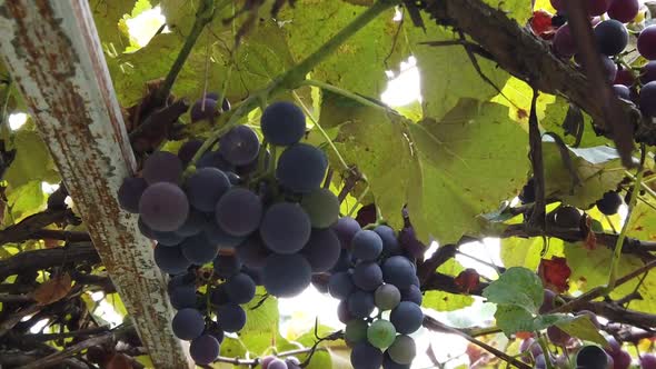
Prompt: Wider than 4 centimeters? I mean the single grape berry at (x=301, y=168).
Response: no

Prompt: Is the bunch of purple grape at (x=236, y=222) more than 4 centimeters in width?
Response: yes

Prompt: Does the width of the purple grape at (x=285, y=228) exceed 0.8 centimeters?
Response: yes

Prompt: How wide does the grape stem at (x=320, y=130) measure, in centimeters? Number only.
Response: 0.2

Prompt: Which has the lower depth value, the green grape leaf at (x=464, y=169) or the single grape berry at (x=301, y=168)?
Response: single grape berry

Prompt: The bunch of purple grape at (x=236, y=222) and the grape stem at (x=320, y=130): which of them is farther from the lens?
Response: grape stem

